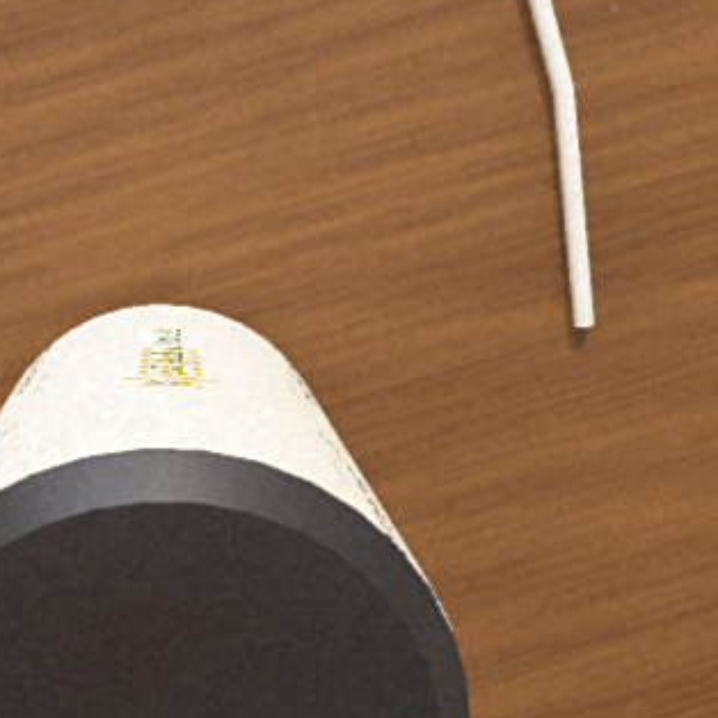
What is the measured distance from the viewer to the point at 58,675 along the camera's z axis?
10.9 centimetres

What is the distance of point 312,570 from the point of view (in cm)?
11.2

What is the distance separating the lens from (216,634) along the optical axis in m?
0.11

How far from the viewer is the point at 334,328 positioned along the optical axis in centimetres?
23.3

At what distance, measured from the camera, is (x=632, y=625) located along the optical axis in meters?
0.26

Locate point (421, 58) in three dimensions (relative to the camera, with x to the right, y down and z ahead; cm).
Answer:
(1.2, -5.8, 22.6)

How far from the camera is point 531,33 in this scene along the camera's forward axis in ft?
0.75

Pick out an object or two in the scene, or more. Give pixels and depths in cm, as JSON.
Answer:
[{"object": "can", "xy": [154, 689], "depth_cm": 11.1}]

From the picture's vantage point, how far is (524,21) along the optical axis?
22.9cm

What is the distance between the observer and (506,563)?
0.25 m
